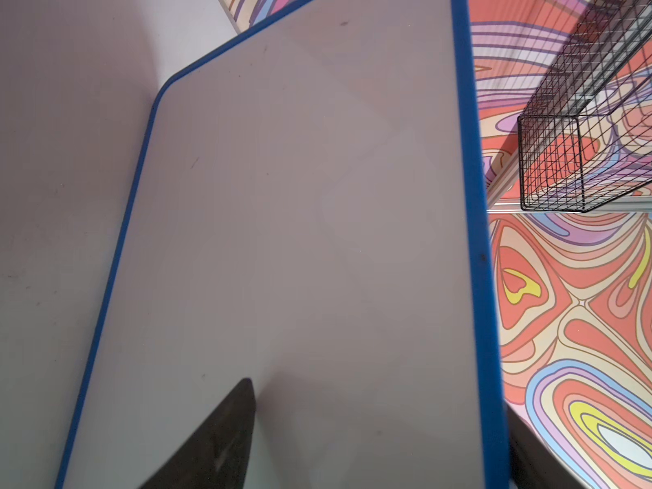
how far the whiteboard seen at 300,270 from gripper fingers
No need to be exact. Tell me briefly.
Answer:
Right now, the whiteboard seen at 300,270 is 4 centimeters from the gripper tips.
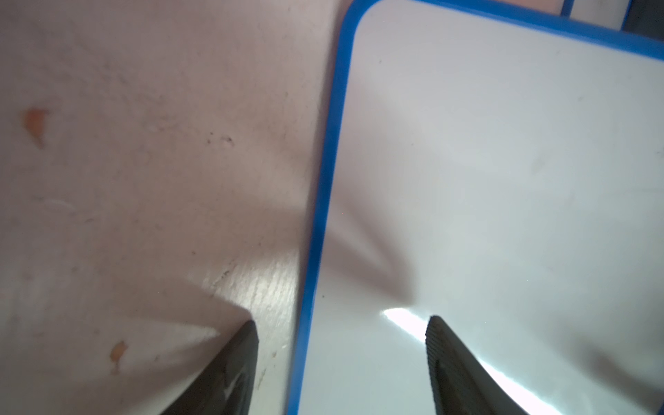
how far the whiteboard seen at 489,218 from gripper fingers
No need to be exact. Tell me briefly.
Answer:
Right now, the whiteboard seen at 489,218 is 8 centimeters from the gripper tips.
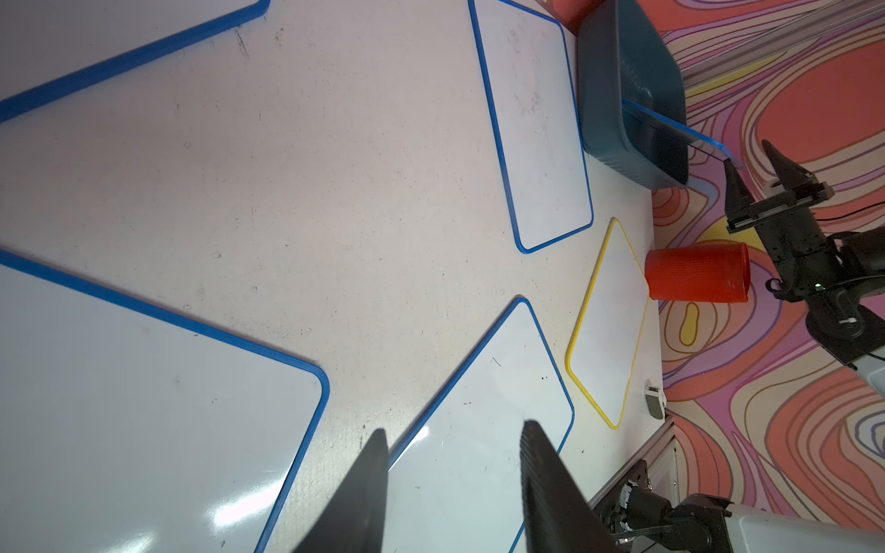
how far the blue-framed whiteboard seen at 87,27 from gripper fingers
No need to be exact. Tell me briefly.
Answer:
Right now, the blue-framed whiteboard seen at 87,27 is 27 centimeters from the gripper tips.
